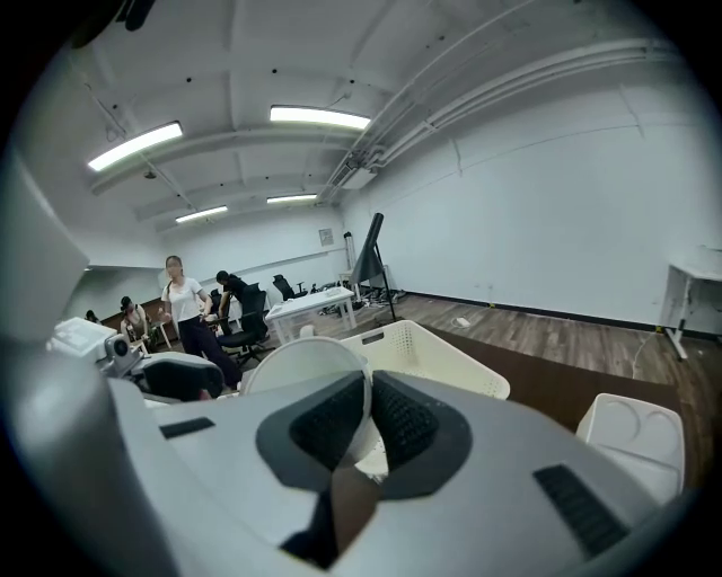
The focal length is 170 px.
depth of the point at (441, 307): 276.9 cm.
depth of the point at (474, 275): 241.5 cm.
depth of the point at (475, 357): 46.5 cm.
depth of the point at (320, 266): 533.7 cm.
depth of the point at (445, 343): 35.5 cm.
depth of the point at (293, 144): 228.0 cm.
